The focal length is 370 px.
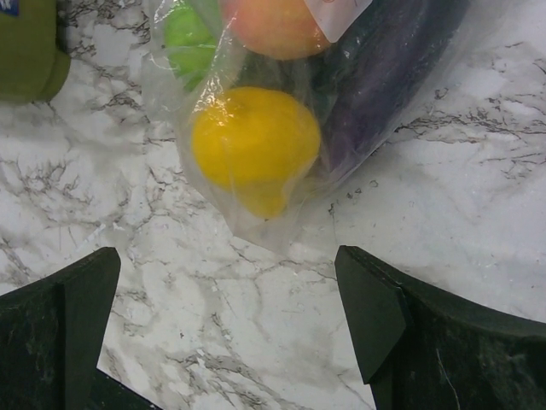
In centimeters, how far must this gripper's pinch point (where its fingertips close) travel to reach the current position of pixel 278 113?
8.9

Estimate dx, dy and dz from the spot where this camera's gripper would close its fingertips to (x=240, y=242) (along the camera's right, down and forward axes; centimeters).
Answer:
(-1.1, 1.3, 17.2)

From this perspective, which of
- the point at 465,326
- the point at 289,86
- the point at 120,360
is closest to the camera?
the point at 465,326

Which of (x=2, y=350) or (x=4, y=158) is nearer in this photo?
(x=2, y=350)

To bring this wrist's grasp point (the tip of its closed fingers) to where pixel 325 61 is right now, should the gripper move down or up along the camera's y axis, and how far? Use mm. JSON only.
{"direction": "up", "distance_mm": 98}

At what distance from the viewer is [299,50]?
0.198 m

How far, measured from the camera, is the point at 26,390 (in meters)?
0.080

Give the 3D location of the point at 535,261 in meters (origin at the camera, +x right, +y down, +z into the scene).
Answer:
(0.159, 0.035, 0.236)

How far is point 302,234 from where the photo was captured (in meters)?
0.296

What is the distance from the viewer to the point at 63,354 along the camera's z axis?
97 millimetres

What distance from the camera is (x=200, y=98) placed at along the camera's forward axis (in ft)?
0.664

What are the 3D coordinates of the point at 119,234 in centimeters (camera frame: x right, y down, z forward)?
(-16.3, 3.1, 37.9)

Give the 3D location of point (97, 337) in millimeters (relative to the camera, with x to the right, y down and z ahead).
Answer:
(-61, 46, 123)

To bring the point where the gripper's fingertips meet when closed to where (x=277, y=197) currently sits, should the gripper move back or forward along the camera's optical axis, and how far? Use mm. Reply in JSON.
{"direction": "forward", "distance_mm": 70}

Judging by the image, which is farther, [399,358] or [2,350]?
[399,358]

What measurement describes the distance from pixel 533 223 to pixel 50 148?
462 mm

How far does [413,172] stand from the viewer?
259 mm

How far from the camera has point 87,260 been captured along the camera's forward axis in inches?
4.73

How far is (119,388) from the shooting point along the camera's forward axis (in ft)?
1.318

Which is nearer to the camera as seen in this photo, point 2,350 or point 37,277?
point 2,350

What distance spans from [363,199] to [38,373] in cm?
23.0

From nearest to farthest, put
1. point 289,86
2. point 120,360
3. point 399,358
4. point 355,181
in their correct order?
point 399,358 → point 289,86 → point 355,181 → point 120,360

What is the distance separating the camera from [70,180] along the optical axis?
1.328 ft

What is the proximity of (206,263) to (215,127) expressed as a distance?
6.74 inches

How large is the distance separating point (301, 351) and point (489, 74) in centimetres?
23.8

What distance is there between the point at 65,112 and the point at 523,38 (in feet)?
1.369

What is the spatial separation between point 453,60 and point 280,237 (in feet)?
0.561
